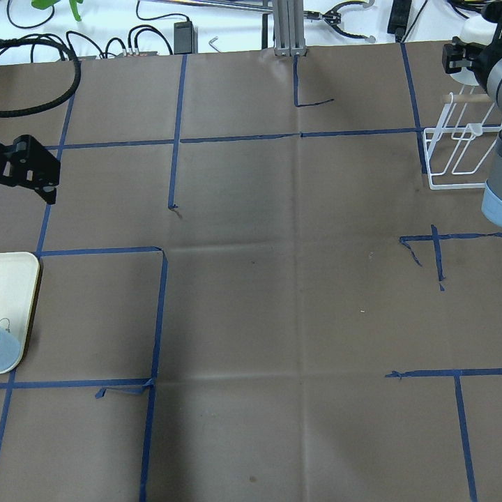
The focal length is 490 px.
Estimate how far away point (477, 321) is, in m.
0.807
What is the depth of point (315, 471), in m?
0.725
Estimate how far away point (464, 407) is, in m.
0.754
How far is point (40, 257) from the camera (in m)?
0.902
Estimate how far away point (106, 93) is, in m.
1.058
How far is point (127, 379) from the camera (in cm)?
80.0
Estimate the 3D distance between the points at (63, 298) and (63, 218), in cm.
16.9
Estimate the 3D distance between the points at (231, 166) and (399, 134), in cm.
33.8
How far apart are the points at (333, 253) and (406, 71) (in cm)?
45.2
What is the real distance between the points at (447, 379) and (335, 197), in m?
0.377
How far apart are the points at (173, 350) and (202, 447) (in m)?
0.164
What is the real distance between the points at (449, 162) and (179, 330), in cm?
56.7
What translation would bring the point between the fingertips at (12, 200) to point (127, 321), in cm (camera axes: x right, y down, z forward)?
4.3, 18.1, 27.4
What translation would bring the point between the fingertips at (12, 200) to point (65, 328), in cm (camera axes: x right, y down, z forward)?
-6.3, 19.2, 27.1
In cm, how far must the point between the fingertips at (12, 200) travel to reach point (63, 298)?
34.0
